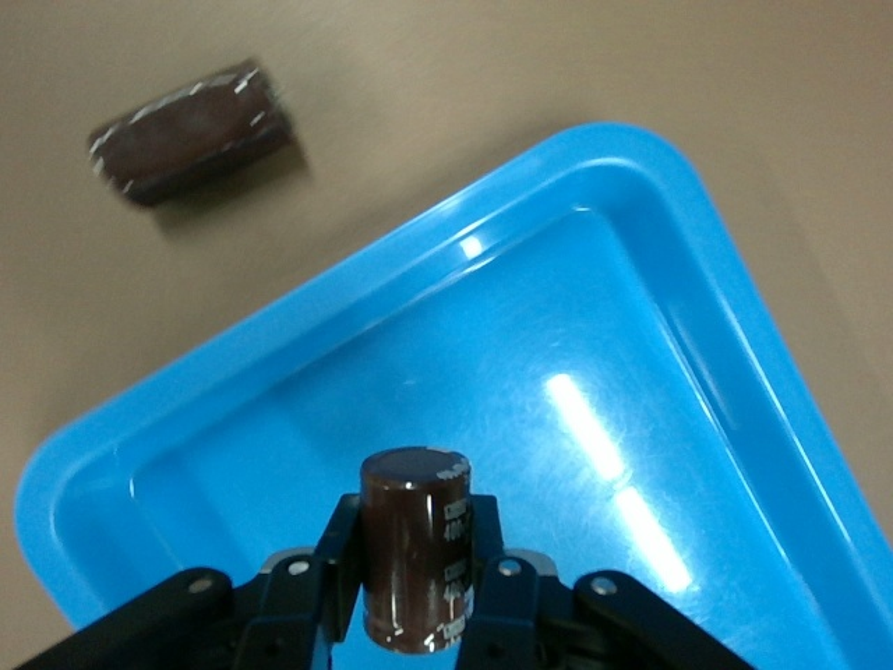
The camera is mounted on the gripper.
Query: How many meters is the dark brown capacitor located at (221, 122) from the camera along each axis? The axes are x right, y down, z forward; give signed x, y, z.
Result: -0.076, -0.072, 0.176
